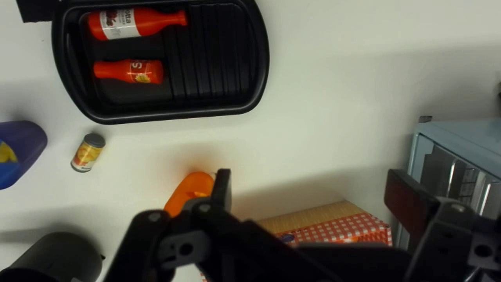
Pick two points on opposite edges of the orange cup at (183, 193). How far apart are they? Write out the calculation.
Actual size ~ 8.1 cm
Opposite edges: (164, 205), (212, 176)
Size in the image = sqrt((212 - 164)**2 + (205 - 176)**2) = 56 px
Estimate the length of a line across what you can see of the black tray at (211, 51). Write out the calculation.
Actual size ~ 25.8 cm
Opposite edges: (55, 62), (269, 62)
Size in the image = 269 - 55 = 214 px
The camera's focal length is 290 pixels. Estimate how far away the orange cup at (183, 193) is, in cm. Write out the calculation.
Distance from the camera = focal length * actual size / size in the image = 290 * 8.1 / 56 = 41.9 cm
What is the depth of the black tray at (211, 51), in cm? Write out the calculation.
Distance from the camera = focal length * actual size / size in the image = 290 * 25.8 / 214 = 35.0 cm
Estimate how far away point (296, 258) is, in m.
0.08
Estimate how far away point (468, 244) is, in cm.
8.7
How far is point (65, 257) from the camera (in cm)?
41.4
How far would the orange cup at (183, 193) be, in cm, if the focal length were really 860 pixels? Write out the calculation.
Distance from the camera = focal length * actual size / size in the image = 860 * 8.1 / 56 = 124.4 cm
